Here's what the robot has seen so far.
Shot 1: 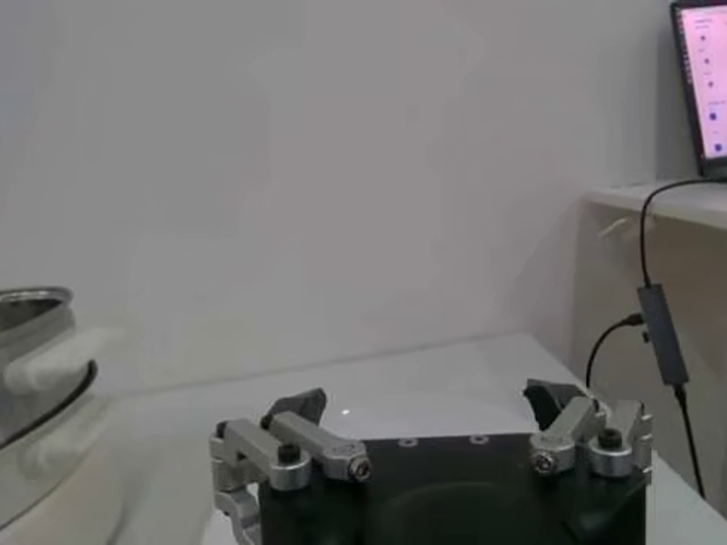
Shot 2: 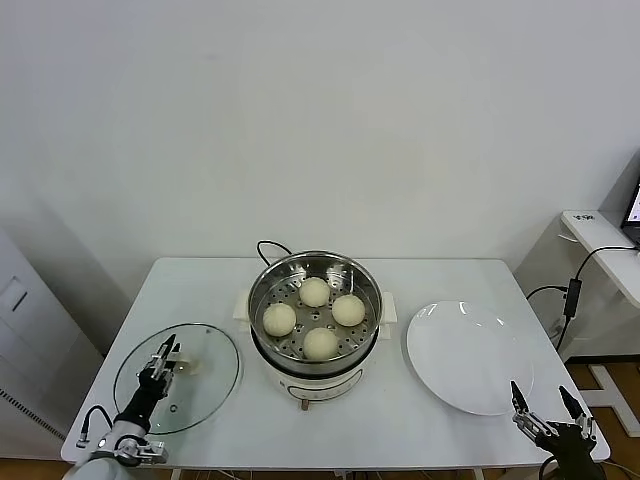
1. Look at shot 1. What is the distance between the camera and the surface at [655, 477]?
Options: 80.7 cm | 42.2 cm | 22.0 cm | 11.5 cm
42.2 cm
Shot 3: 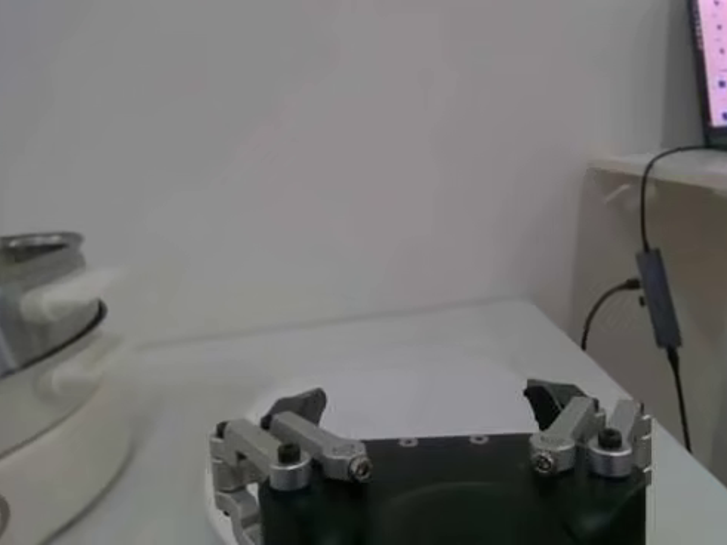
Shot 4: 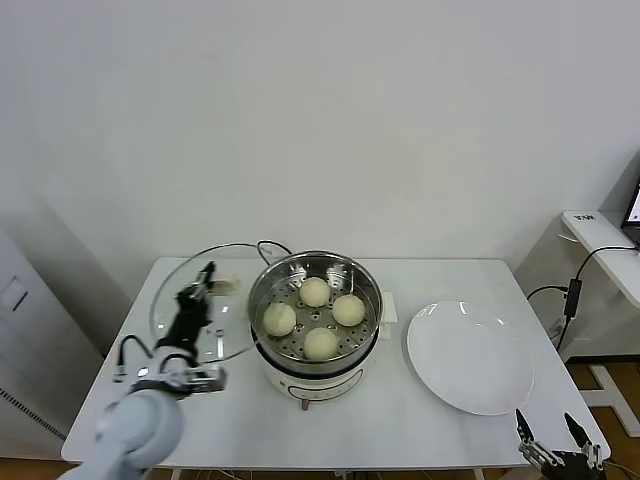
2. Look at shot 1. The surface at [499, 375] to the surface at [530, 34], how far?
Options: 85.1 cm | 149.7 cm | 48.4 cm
48.4 cm
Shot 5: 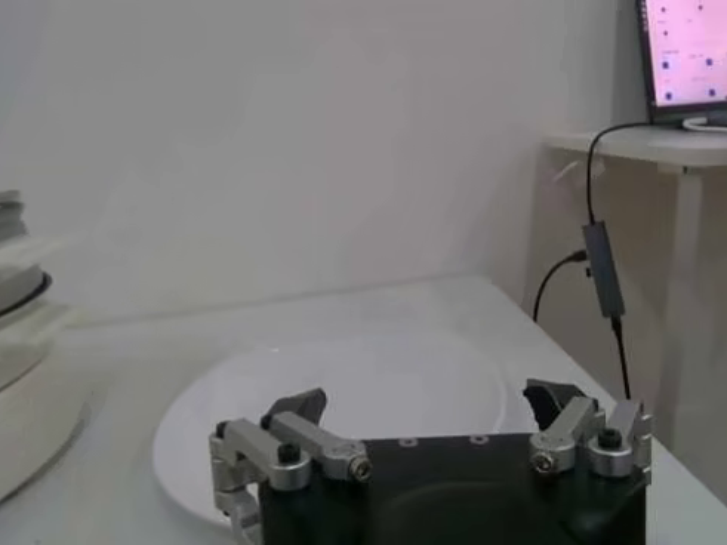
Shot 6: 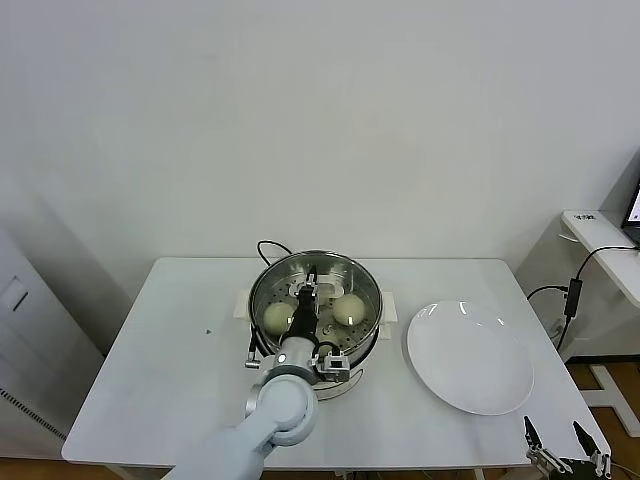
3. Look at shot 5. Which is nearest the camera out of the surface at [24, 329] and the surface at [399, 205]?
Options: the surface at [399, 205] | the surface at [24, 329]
the surface at [24, 329]
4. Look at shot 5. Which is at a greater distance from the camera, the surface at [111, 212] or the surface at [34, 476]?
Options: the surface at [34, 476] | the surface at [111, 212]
the surface at [111, 212]
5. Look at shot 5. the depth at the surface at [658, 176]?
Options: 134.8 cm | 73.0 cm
73.0 cm
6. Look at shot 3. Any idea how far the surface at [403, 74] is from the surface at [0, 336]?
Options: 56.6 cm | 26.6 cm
56.6 cm
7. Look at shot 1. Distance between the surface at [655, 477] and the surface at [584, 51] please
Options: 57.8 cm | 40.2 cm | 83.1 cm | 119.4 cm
57.8 cm
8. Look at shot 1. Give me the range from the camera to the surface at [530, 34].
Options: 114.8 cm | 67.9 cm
67.9 cm
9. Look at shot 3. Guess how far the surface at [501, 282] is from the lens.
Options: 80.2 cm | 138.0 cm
80.2 cm
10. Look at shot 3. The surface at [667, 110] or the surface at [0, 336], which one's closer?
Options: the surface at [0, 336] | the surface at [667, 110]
the surface at [0, 336]
